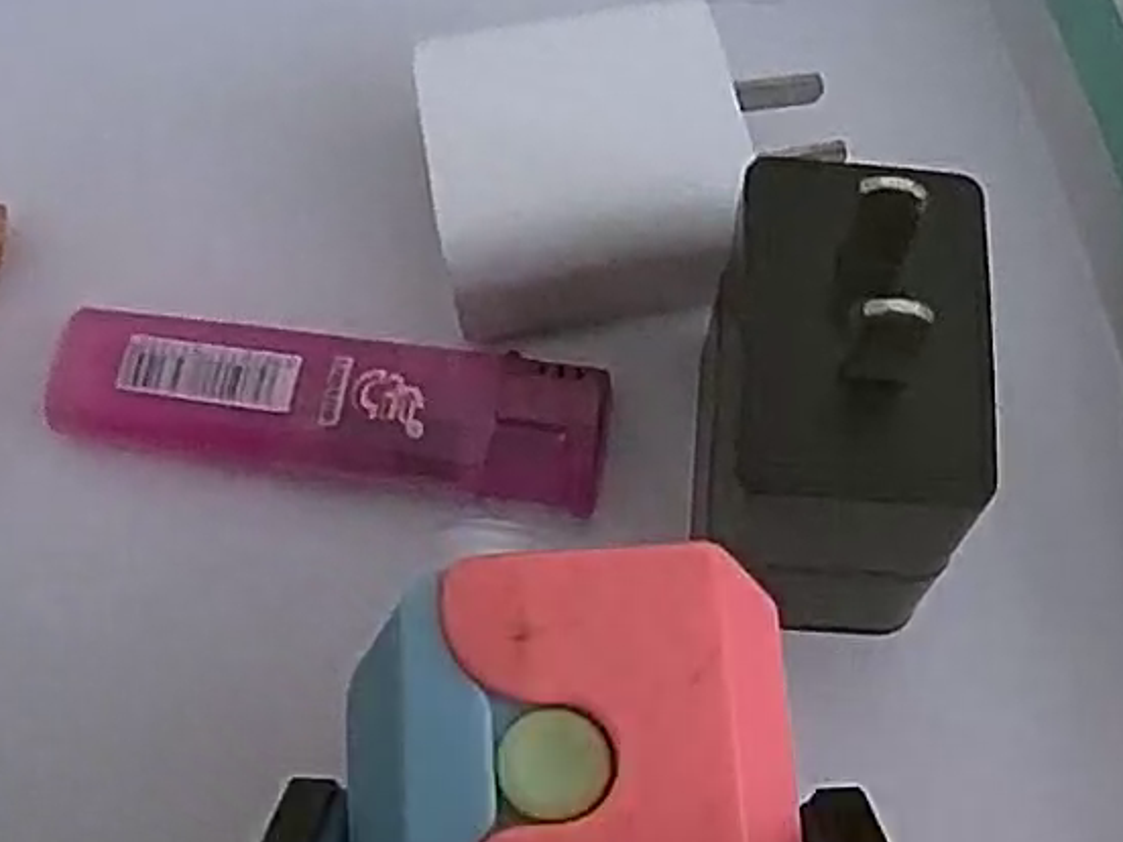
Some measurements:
Measured from the camera, what are the coordinates of the black plug adapter along x right, y down, z forward? Please use cm.
(2.8, -0.8, 11.8)
With the camera at the origin and axes x right, y down, z forward, what are the coordinates of the pink lighter in cm?
(-3.0, -1.0, 16.2)
